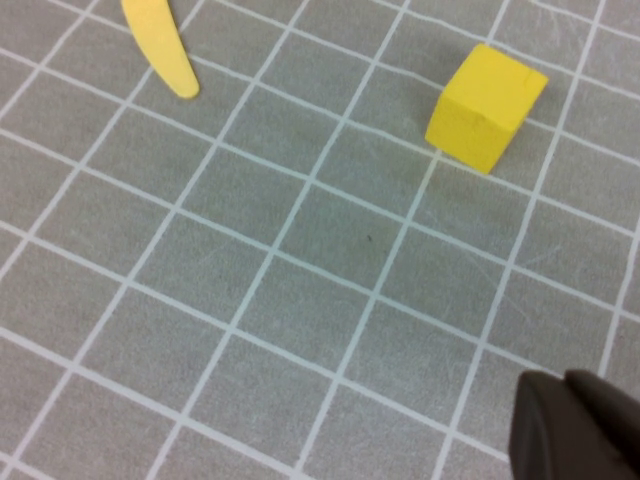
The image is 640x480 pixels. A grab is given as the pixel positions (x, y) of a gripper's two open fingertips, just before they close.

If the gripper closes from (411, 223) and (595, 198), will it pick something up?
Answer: No

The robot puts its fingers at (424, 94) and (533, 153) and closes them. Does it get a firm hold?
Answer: Yes

